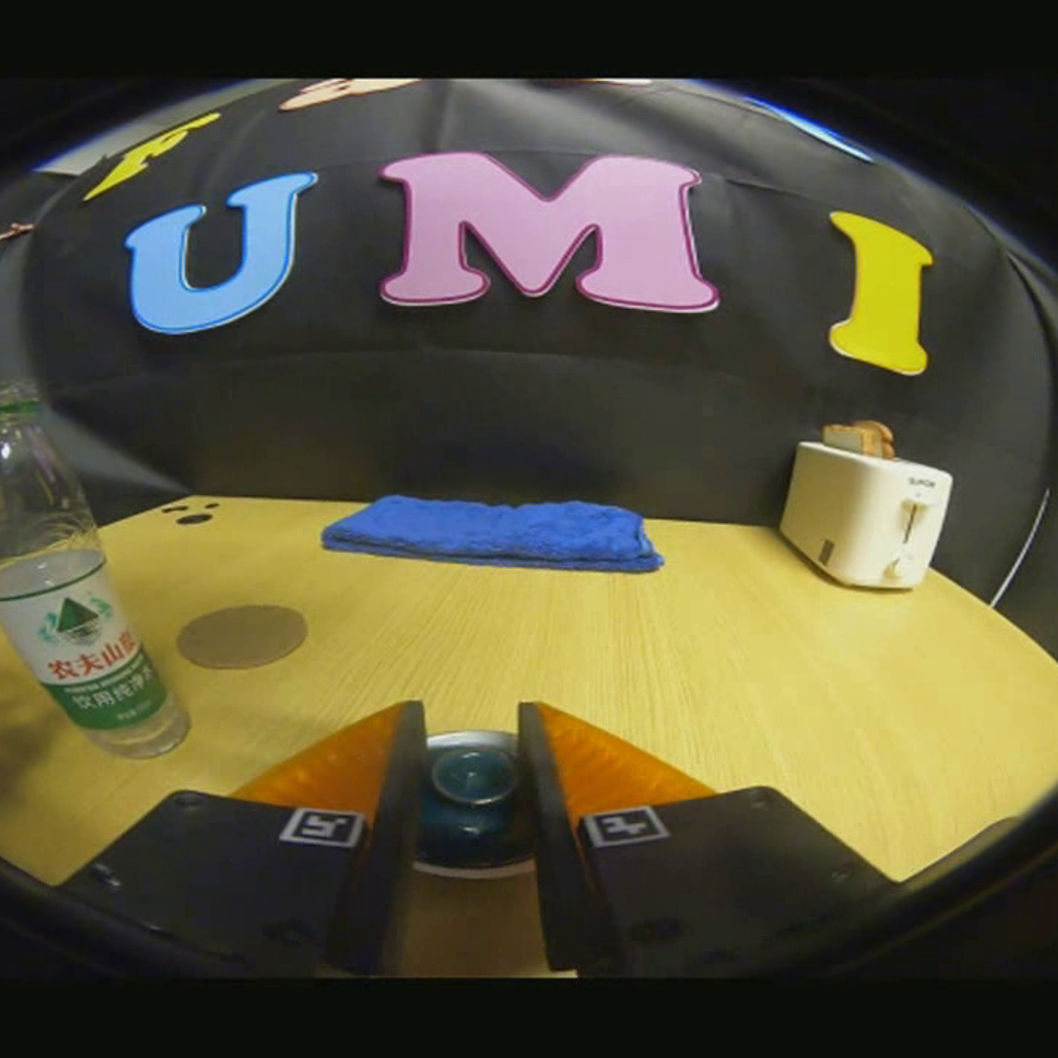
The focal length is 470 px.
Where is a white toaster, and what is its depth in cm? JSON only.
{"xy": [861, 516], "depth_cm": 37.2}
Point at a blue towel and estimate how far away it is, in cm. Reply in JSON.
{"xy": [542, 534], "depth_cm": 54.0}
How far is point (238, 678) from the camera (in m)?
0.287
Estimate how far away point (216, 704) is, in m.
0.256
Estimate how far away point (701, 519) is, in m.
0.637
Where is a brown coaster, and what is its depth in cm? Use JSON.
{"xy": [241, 637], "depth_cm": 34.1}
